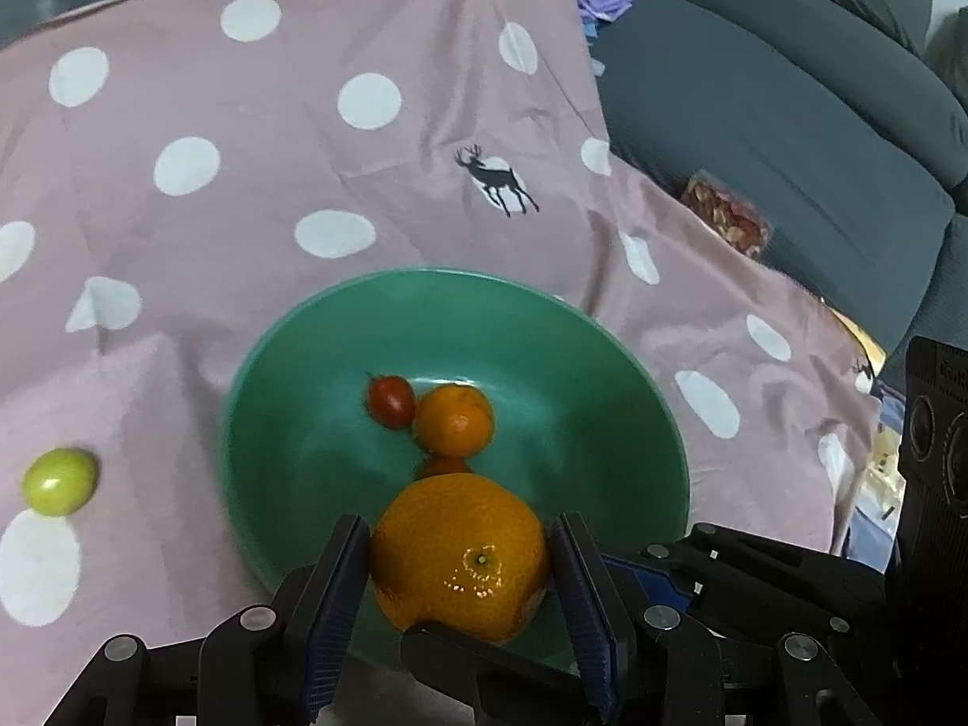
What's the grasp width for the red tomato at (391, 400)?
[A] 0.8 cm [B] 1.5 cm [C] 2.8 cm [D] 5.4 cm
[C] 2.8 cm

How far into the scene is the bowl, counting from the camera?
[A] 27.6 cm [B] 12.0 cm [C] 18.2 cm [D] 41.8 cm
[A] 27.6 cm

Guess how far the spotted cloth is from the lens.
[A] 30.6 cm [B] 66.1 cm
[A] 30.6 cm

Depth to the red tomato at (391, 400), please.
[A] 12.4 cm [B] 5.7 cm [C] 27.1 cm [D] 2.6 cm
[C] 27.1 cm

